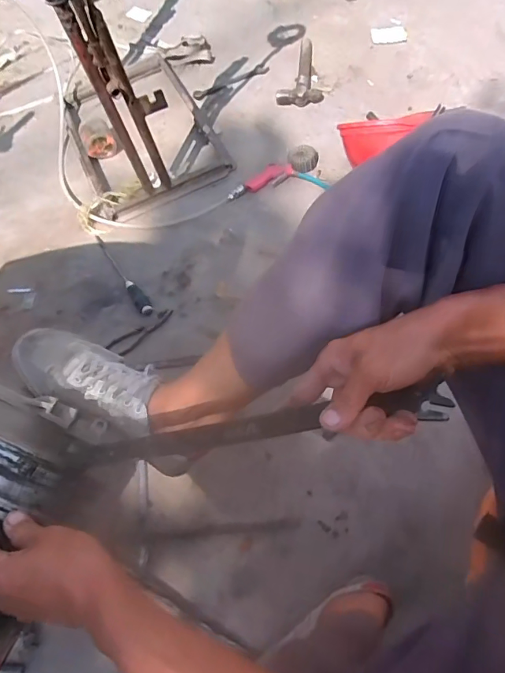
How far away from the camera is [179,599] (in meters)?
0.735

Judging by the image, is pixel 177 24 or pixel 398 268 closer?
pixel 398 268

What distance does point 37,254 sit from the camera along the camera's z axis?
107.4 centimetres

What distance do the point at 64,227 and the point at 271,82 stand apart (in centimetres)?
69.2

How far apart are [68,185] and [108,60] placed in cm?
42.6

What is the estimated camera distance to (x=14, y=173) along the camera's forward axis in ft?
3.933

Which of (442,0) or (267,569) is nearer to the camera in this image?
(267,569)

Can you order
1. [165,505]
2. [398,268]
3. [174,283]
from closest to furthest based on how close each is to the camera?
1. [398,268]
2. [165,505]
3. [174,283]

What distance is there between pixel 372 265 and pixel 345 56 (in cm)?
112.6

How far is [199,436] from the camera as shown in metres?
0.418

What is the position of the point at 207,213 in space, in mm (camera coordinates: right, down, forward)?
(-109, -295, 1070)

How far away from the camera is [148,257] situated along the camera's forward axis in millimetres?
1039

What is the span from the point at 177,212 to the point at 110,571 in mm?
884

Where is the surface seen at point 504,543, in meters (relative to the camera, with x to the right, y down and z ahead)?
(0.251, 0.207, 0.445)

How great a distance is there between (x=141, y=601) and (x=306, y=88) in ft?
4.013

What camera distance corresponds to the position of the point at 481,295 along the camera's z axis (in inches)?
13.90

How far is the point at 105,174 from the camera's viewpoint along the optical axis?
3.828ft

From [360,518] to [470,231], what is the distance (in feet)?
1.820

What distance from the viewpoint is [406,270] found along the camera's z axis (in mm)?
397

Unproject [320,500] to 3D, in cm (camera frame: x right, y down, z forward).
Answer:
(12.0, 28.7, 78.2)

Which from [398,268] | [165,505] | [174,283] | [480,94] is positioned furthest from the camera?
[480,94]

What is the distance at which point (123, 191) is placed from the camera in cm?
110.5

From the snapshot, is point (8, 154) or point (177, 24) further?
point (177, 24)
